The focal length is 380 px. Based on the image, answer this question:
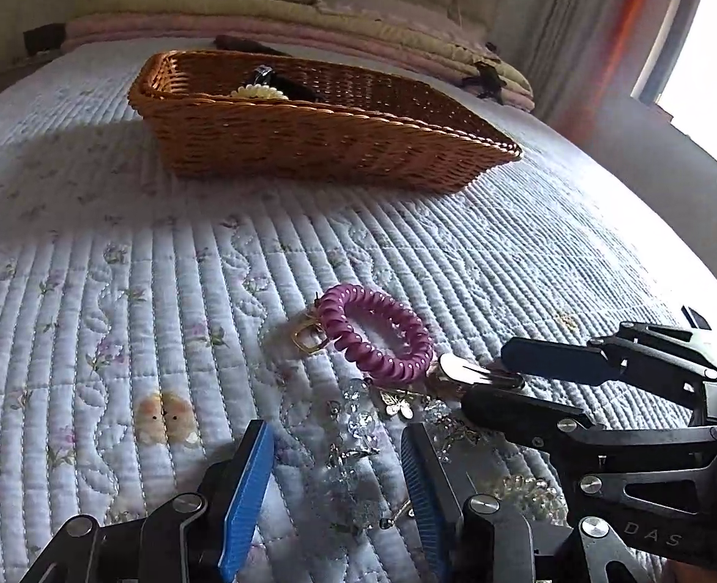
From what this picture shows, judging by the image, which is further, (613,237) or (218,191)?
(613,237)

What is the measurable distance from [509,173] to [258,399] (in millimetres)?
436

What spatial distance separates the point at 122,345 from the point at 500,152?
264 mm

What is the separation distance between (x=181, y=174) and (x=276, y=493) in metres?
0.200

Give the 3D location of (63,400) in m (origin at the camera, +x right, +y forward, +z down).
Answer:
(-0.103, 0.098, 0.035)

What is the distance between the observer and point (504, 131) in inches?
27.93

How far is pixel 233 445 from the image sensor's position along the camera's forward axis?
0.110 metres

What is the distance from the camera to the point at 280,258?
185mm

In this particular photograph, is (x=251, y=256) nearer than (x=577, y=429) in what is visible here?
No

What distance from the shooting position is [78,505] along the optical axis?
76 millimetres

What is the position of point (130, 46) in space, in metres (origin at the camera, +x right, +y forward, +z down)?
(-0.506, 0.614, -0.585)

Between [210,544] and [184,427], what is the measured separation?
56 mm

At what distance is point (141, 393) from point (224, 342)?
3.8 cm

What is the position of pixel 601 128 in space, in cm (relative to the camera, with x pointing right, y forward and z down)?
(132.5, 161.4, -92.9)

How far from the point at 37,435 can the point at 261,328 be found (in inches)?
3.87

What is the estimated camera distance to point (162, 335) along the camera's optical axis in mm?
131

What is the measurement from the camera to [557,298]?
242mm

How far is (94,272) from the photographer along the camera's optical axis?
5.63 inches

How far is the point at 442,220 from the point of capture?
265mm

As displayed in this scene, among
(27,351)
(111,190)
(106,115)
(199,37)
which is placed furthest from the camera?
(199,37)

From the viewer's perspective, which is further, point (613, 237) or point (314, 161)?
point (613, 237)

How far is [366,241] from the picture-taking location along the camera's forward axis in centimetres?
21.5

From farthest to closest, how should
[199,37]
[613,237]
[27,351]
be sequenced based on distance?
[199,37], [613,237], [27,351]
